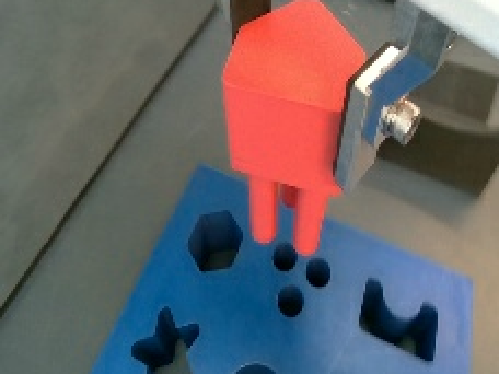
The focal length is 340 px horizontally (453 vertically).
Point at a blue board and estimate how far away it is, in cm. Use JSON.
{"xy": [364, 342], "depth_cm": 22.7}
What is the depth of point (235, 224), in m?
0.28
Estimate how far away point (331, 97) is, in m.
0.13
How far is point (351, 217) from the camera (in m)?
0.33
